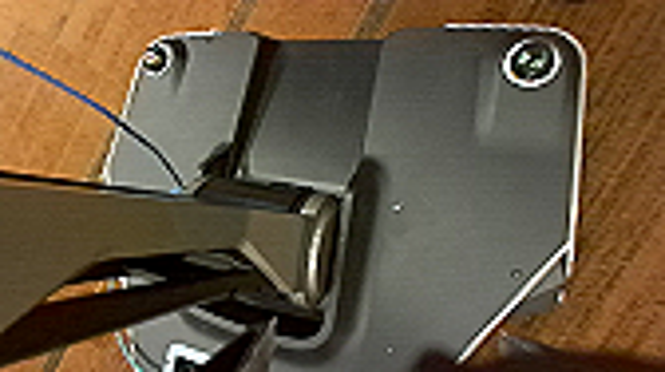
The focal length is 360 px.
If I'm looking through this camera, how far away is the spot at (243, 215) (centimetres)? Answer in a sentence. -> The camera is separated from the spot at (243, 215) by 28.6 cm.
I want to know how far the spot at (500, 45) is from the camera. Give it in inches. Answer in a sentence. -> The spot at (500, 45) lies at roughly 16.4 in from the camera.
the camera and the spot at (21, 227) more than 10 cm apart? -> yes
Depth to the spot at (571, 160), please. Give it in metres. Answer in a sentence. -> The spot at (571, 160) is at a depth of 0.377 m.
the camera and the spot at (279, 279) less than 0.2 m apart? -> no
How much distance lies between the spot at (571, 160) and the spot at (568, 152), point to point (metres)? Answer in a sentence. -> The distance of the spot at (571, 160) from the spot at (568, 152) is about 0.009 m.
